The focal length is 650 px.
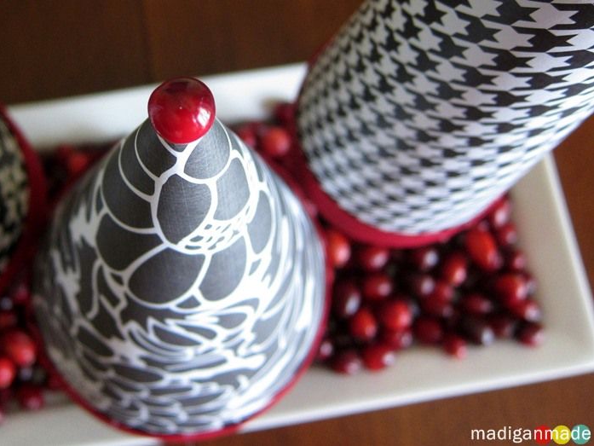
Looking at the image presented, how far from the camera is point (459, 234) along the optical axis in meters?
0.37

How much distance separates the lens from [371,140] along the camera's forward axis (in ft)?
0.84

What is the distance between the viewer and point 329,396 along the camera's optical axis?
0.35 meters

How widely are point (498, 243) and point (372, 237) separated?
0.08 metres

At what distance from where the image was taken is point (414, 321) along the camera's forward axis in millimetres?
368

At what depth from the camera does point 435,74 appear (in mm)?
204

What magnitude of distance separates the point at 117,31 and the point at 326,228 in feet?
0.64

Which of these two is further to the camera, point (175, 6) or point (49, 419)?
point (175, 6)

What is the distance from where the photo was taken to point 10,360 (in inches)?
13.3

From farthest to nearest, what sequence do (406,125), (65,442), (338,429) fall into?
1. (338,429)
2. (65,442)
3. (406,125)

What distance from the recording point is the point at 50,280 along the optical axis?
238 mm

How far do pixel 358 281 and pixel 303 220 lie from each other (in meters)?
0.11

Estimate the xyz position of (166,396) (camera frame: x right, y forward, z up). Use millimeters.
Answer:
(-50, 249, -66)

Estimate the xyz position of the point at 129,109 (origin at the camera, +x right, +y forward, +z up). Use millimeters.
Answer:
(-94, 367, 64)

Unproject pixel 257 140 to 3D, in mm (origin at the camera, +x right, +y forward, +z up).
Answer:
(-22, 369, 47)

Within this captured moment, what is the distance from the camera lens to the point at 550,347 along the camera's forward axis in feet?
1.17

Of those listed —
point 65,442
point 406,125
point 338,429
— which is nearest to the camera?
point 406,125

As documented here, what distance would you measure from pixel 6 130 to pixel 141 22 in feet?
0.49

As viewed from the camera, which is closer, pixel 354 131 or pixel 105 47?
pixel 354 131

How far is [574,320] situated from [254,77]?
0.22m

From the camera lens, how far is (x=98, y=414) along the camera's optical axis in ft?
1.02

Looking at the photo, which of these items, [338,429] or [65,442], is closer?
[65,442]

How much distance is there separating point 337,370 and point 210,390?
0.39ft
